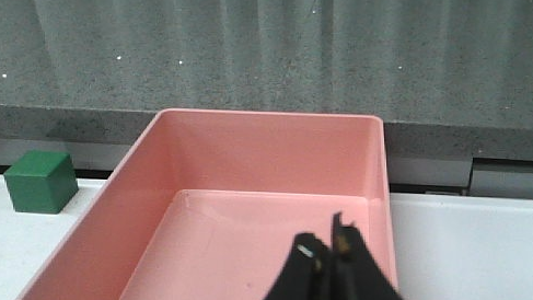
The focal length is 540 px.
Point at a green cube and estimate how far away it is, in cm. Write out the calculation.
Position in the image: (41, 181)
Edges: (40, 151), (40, 212)
Span in the image = 212 - 151 = 61 px
Real span ≈ 6.7 cm
Distance from the camera = focal length × real span / span in the image = 540 × 6.7 / 61 = 59.3 cm
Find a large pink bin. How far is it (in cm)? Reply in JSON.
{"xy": [174, 256], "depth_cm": 51.7}
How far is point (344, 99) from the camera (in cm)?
63.9
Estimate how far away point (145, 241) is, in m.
0.53
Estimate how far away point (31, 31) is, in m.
0.83
